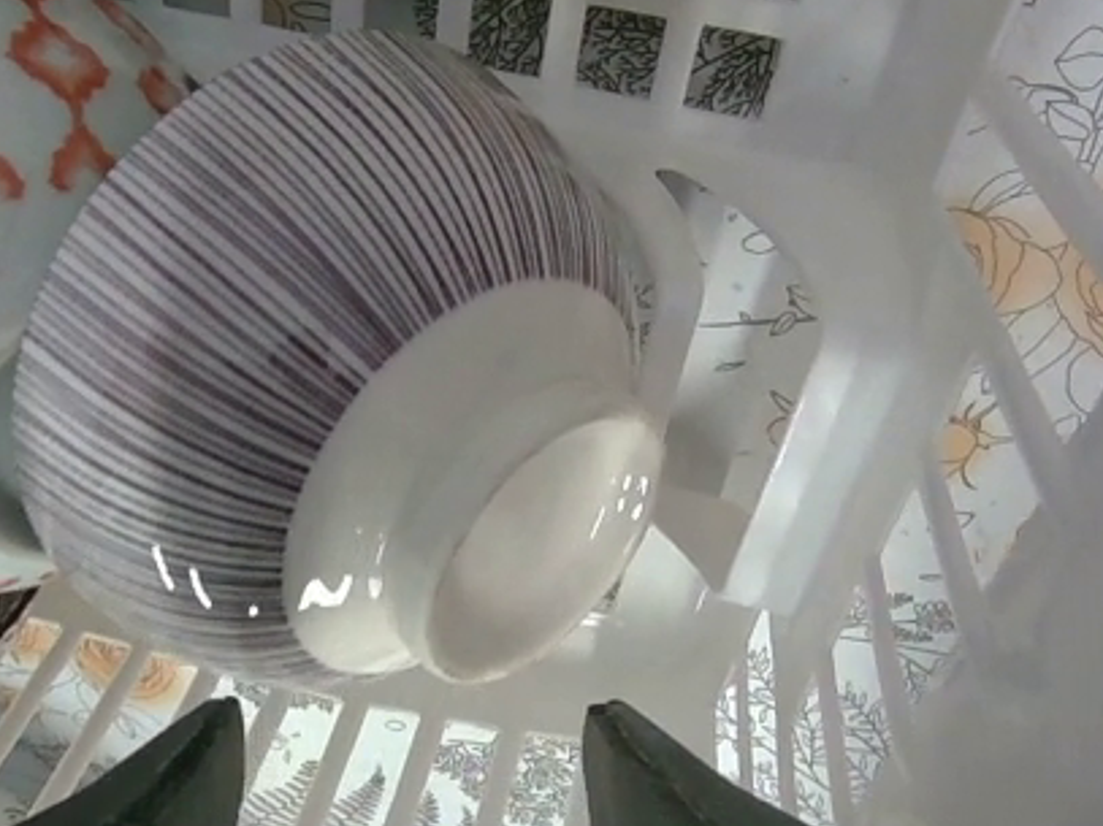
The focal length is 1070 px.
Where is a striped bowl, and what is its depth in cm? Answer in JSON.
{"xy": [326, 299], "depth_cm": 13.8}
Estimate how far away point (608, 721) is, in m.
0.135
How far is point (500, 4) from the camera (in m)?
0.187
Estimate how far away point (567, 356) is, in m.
0.146
